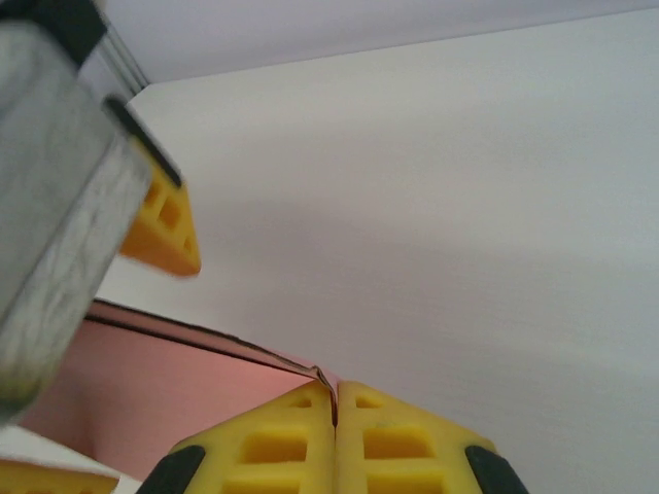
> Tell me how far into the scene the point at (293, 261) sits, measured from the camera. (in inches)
Around 11.8 inches
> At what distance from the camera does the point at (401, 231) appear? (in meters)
Around 0.286 meters
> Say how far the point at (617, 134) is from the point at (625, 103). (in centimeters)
Around 3.9 centimeters
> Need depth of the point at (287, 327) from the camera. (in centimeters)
Around 26.0 centimeters
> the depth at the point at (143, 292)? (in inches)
Around 13.0 inches
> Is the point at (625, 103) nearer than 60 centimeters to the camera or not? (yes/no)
Yes
